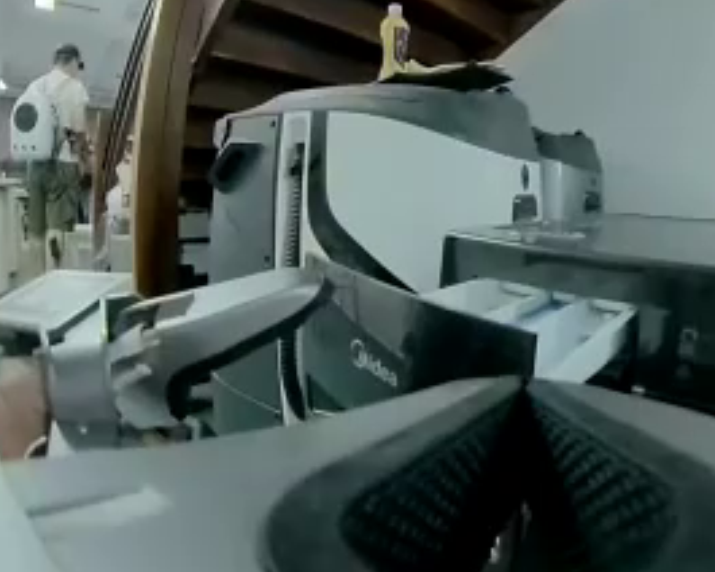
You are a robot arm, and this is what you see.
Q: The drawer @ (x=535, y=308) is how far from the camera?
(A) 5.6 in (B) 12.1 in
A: B
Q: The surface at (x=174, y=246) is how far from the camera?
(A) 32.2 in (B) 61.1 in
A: B
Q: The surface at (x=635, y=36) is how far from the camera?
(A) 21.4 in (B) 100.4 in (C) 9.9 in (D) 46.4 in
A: D
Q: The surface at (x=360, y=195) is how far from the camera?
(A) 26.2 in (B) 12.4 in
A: A
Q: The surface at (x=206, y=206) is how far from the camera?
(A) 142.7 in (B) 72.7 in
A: B
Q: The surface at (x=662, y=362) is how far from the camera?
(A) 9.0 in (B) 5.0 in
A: A
